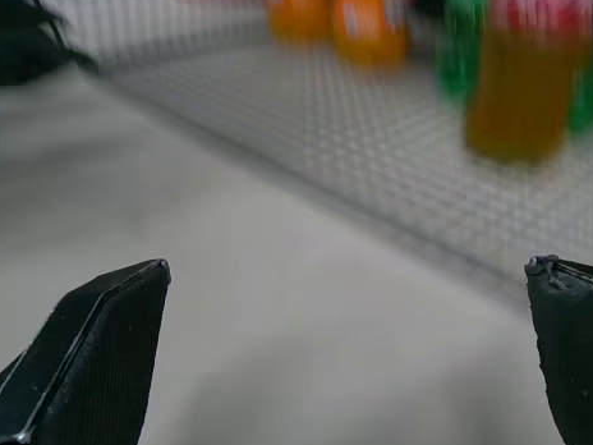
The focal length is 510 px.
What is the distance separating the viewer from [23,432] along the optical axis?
56mm

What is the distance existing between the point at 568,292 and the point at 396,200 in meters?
0.162

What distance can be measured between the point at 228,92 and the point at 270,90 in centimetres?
3.1

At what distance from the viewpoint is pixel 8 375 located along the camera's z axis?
0.062m

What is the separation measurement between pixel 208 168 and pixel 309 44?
23.5 cm

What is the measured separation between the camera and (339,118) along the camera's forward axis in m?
0.331

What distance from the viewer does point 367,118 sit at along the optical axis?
0.333 m

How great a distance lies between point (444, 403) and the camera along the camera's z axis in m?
0.140

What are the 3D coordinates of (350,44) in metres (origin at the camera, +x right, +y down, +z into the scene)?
(0.042, -0.136, 0.387)

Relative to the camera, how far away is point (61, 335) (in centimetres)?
6.8

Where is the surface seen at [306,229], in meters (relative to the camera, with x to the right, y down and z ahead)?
(0.004, 0.003, 0.222)

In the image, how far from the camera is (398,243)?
0.214 m

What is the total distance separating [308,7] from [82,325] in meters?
0.418

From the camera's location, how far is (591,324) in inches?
3.03

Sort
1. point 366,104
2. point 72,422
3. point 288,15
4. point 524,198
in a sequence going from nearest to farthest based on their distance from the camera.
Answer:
point 72,422, point 524,198, point 366,104, point 288,15

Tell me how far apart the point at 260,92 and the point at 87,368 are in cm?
32.2

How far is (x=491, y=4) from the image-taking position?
249 mm

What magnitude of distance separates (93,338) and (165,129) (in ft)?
0.831

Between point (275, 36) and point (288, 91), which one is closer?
point (288, 91)

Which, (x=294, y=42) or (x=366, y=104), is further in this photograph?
(x=294, y=42)

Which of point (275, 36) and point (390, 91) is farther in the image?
point (275, 36)

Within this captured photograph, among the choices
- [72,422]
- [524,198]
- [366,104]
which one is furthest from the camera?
[366,104]

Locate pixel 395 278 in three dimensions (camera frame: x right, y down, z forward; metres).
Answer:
(0.038, 0.021, 0.195)
